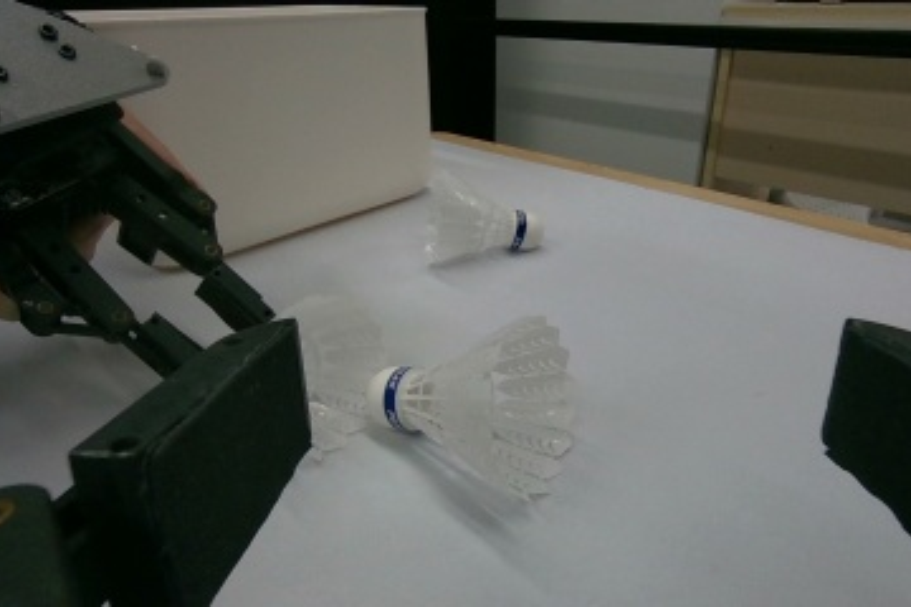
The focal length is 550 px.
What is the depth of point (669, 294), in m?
0.33
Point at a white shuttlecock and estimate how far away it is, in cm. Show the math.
Position in the image: (474, 226)
Edge pixels: (431, 218), (537, 218)
Apparent size = 537 - 431 = 106 px
Physical size ≈ 7.2 cm
Depth = focal length · physical size / apparent size = 550 · 7.2 / 106 = 37.4 cm
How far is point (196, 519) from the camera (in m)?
0.06
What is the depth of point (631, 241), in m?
0.39
